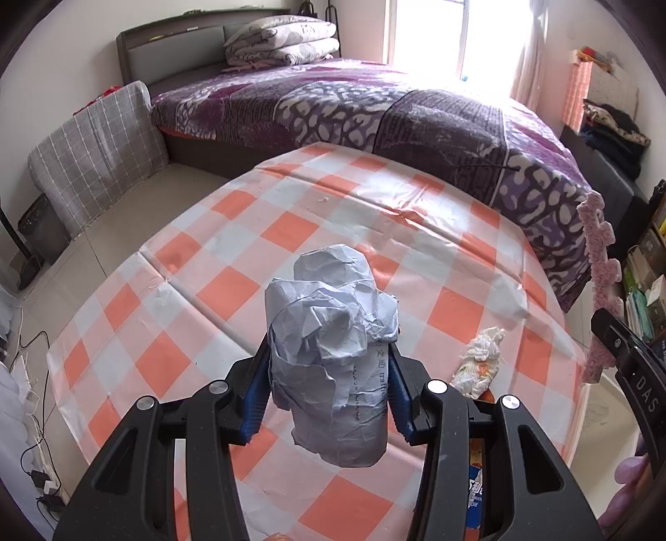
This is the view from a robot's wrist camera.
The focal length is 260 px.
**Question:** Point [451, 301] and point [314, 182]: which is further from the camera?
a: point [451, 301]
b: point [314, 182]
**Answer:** b

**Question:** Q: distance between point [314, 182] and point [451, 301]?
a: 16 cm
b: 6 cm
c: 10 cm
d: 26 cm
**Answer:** d

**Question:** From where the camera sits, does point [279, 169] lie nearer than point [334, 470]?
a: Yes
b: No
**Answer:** b

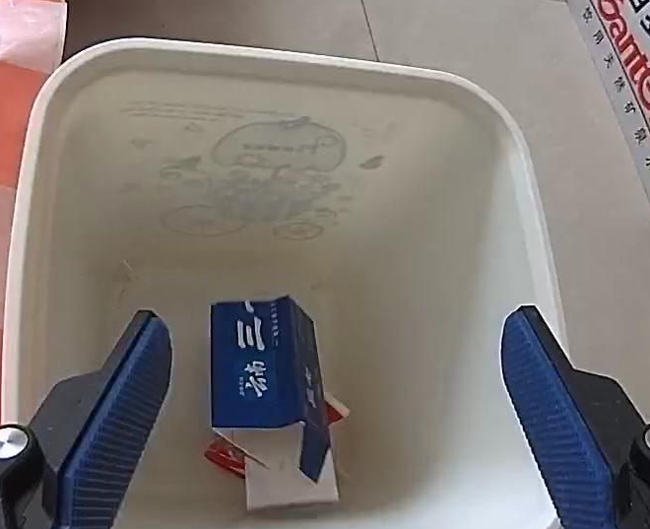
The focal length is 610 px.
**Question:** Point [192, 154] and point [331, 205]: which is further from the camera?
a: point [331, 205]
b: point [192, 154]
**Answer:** a

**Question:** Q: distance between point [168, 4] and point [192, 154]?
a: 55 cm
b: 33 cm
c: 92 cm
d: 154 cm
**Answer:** b

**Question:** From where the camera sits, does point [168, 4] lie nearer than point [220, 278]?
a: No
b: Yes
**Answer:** a

